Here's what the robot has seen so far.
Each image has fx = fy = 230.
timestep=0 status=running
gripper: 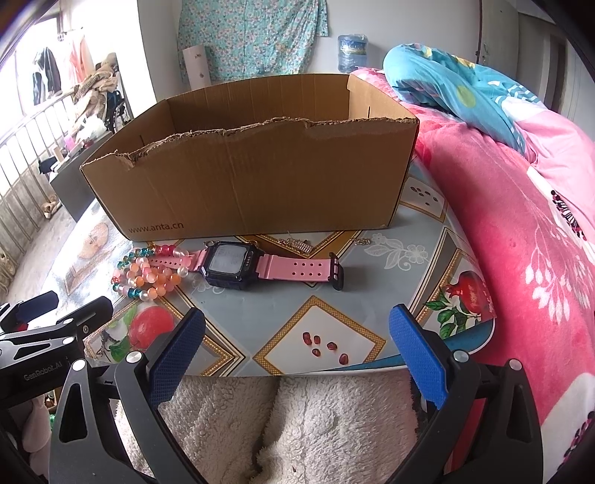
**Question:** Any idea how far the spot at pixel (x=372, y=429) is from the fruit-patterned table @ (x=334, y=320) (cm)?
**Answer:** 9.5 cm

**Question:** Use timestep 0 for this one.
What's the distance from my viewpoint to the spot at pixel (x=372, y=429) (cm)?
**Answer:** 12.2 cm

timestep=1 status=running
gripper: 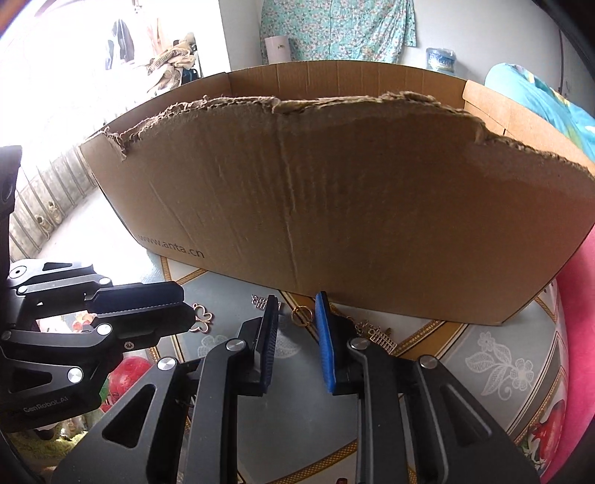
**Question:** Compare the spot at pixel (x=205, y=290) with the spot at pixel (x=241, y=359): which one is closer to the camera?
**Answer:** The spot at pixel (x=241, y=359)

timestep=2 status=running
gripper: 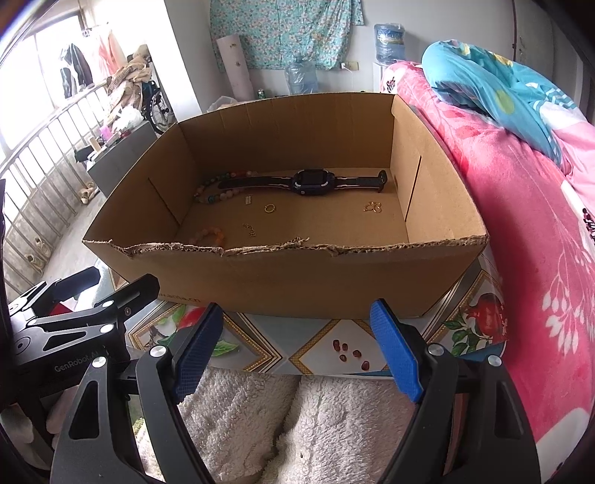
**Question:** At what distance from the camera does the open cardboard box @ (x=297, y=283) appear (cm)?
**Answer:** 13.2 cm

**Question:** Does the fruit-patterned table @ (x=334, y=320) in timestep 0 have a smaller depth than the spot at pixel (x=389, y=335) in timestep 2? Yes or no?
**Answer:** No

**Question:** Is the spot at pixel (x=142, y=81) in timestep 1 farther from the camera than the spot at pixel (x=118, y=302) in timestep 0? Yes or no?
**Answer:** Yes

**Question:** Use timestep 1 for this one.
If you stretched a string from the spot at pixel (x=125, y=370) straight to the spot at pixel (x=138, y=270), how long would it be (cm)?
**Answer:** 11.4 cm

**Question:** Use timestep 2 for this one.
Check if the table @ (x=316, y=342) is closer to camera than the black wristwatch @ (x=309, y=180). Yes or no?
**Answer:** Yes

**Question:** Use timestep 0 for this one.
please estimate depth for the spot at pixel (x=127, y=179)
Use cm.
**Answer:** 15.6 cm

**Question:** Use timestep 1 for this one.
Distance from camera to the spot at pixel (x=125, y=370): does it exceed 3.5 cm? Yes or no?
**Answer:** Yes

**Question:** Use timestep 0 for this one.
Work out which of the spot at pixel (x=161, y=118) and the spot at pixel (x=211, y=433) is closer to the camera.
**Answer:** The spot at pixel (x=211, y=433)

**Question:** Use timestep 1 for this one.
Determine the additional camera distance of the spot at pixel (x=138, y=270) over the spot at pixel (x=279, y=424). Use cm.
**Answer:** 7.8 cm

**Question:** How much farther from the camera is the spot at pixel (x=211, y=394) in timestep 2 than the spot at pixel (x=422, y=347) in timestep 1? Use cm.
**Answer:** 6.1 cm

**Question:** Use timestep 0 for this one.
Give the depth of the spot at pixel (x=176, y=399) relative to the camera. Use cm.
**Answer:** 13.6 cm

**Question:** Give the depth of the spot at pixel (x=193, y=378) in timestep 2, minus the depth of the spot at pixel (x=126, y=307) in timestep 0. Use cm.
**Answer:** -10.0 cm

